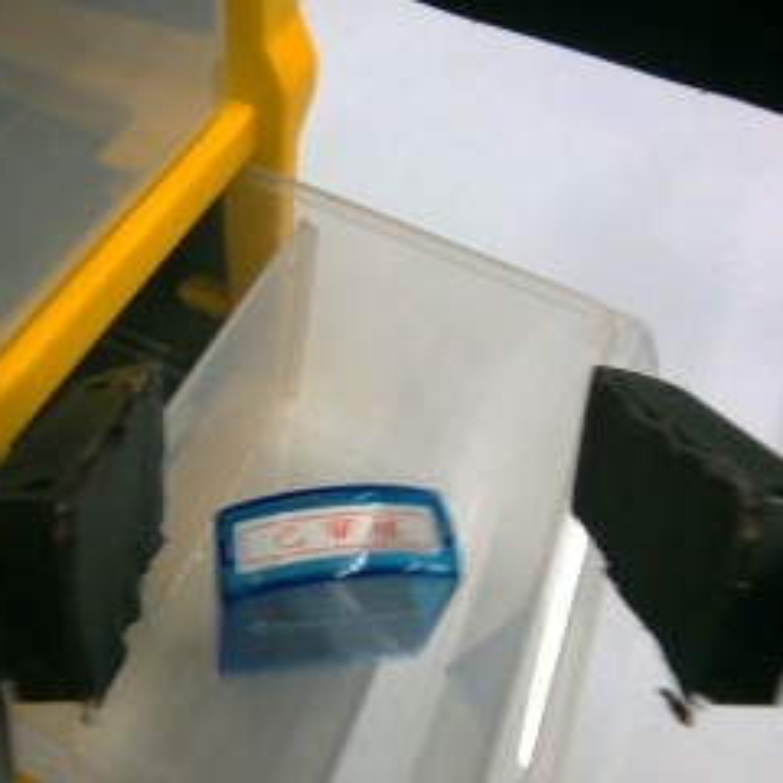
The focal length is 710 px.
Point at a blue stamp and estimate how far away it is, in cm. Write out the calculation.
Pixel: (340, 572)
Opposite edges: (217, 586), (457, 562)
Size in pixels = √((457 − 217)² + (586 − 562)²) = 241 px
Real size ≈ 4.6 cm
Depth = focal length × real size / size in pixels = 710 × 4.6 / 241 = 13.6 cm
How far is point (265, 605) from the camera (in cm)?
13.2
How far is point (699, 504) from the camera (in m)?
0.074
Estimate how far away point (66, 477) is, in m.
0.072
